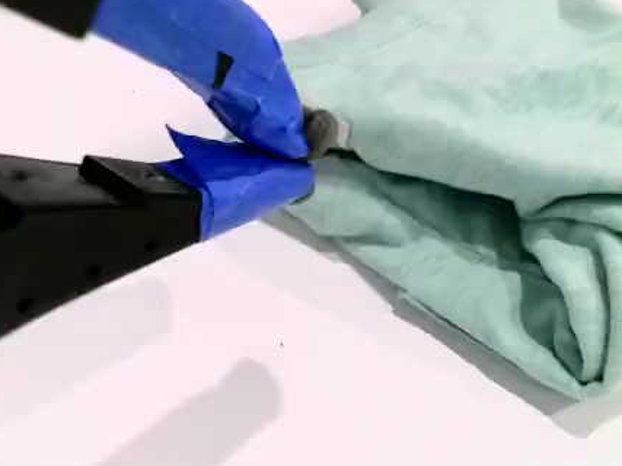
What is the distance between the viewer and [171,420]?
151 millimetres

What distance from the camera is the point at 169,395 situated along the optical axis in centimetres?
15.6

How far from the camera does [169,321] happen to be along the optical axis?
169mm

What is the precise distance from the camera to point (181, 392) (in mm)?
156

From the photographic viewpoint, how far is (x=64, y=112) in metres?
0.234

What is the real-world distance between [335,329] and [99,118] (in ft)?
0.420

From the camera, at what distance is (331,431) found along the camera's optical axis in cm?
14.7

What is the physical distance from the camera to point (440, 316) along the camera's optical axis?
16.3cm

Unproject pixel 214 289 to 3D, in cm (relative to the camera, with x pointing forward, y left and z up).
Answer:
(17.5, 2.6, -1.7)

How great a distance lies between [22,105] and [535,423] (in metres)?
0.207

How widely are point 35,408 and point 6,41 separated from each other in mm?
184

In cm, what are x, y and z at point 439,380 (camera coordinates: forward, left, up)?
(15.3, -3.1, -3.9)

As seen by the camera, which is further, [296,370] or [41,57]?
[41,57]

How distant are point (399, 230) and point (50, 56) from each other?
174 mm

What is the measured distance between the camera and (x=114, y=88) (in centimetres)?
24.4

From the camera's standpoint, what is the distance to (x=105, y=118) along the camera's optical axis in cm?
23.1

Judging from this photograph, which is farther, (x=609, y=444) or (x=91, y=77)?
(x=91, y=77)

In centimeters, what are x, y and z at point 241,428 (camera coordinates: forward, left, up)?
(14.9, 1.5, -4.8)

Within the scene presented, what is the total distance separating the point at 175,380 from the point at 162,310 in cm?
2.2

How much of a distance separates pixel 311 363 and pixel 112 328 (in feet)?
0.171
